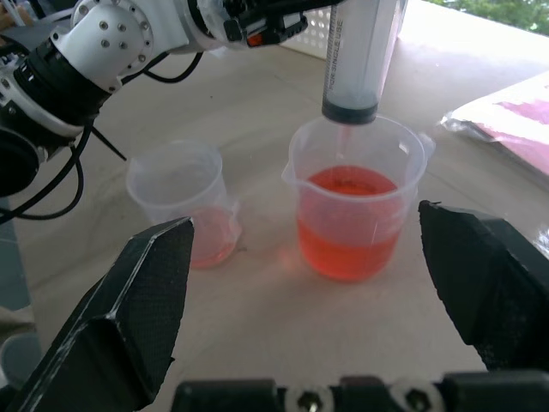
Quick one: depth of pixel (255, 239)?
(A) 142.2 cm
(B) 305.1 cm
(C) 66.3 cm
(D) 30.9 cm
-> D
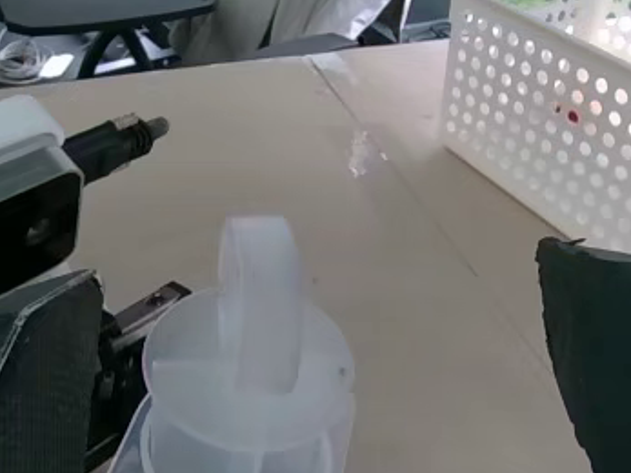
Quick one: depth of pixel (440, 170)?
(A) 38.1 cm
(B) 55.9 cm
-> B
